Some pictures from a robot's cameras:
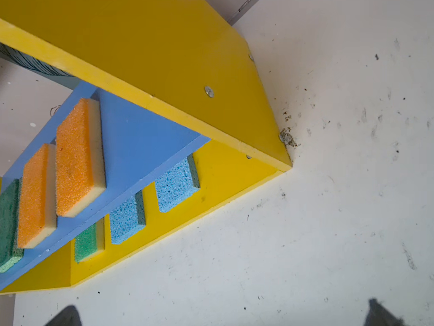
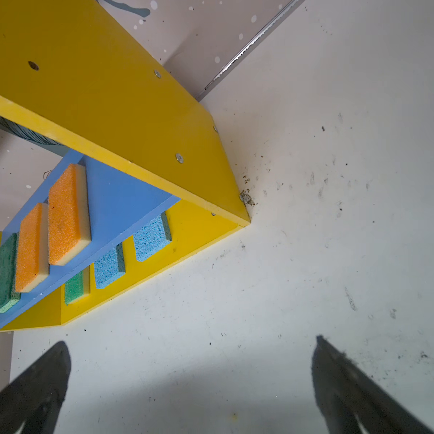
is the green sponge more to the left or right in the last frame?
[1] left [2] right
1
